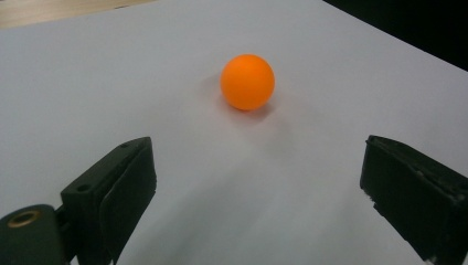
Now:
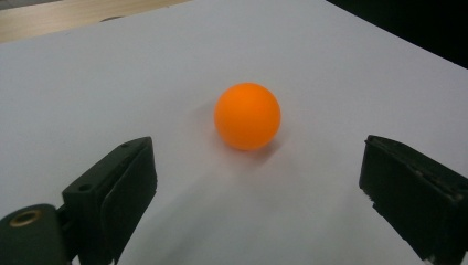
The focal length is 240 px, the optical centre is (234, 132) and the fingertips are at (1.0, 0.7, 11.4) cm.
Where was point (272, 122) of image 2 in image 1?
[268, 86]
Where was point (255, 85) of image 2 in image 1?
[254, 56]
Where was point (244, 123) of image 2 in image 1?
[245, 85]
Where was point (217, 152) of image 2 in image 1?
[222, 114]
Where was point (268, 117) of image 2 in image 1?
[265, 82]
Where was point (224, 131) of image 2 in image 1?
[228, 95]
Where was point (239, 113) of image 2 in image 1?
[241, 78]
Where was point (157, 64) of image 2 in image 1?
[164, 46]
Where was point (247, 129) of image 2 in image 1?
[248, 90]
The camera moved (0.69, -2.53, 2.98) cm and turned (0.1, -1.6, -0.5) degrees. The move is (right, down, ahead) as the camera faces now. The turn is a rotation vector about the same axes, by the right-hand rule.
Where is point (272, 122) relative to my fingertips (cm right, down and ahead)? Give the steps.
In image 1: (268, 86)
Lens distortion: small
With the camera's turn undone = (268, 86) rotated by (-0.1, 1.6, 0.5) degrees = (275, 87)
Parallax in y = 87 - 122 = -35 px
Pixels from centre = 87 - 132 = -45 px
Depth = (focal length × move down - pixels from centre × move ahead) / parallax = (240 × (-2.53) - (-45) × 2.98) / (-35) = (-607.2 - (-134.1)) / (-35) = -473.1 / (-35) = 13.5 cm
Right of the camera = (x - centre x) × depth / focal length = (272 - 234) × 13.5 / 240 = 2.1 cm
Down from the camera = (y - centre y) × depth / focal length = (122 - 132) × 13.5 / 240 = -0.6 cm
Offset = (right, down, depth) - fingertips = (2.1, -0.6, 13.5) - (1.0, 0.7, 11.4) = (1.1, -1.3, 2.1) cm
Between the fingers? no
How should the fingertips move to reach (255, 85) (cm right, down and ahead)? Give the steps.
In image 1: (254, 56)
Lens distortion: small
With the camera's turn undone = (254, 56) rotated by (-0.1, 1.6, 0.5) degrees = (261, 56)
Parallax in y = 56 - 85 = -29 px
Pixels from centre = 56 - 132 = -76 px
Depth = (focal length × move down - pixels from centre × move ahead) / parallax = (240 × (-2.53) - (-76) × 2.98) / (-29) = (-607.2 - (-226.48)) / (-29) = -380.72 / (-29) = 13.1 cm
Right of the camera = (x - centre x) × depth / focal length = (255 - 234) × 13.1 / 240 = 1.1 cm
Down from the camera = (y - centre y) × depth / focal length = (85 - 132) × 13.1 / 240 = -2.6 cm
Offset = (right, down, depth) - fingertips = (1.1, -2.6, 13.1) - (1.0, 0.7, 11.4) = (0.1, -3.3, 1.7) cm
Between the fingers? no
